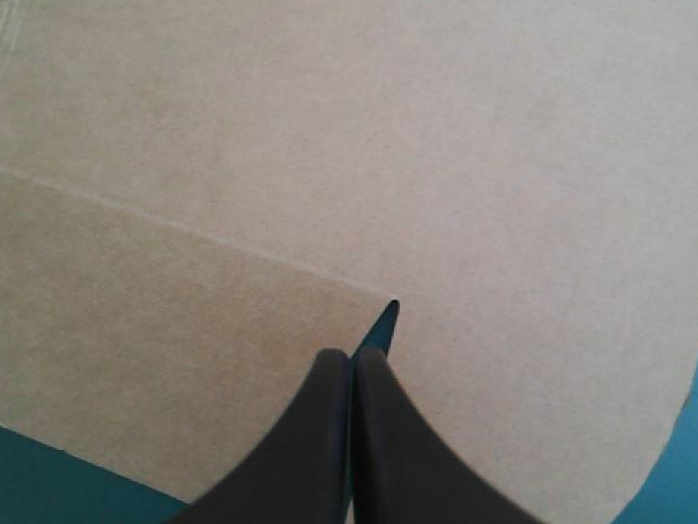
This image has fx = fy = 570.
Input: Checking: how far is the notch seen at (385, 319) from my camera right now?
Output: 20.5 cm.
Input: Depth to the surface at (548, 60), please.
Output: 20.0 cm.
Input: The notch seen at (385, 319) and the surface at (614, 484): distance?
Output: 9.3 cm.
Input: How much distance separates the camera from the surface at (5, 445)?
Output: 22.0 cm.
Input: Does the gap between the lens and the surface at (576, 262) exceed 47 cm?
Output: No.
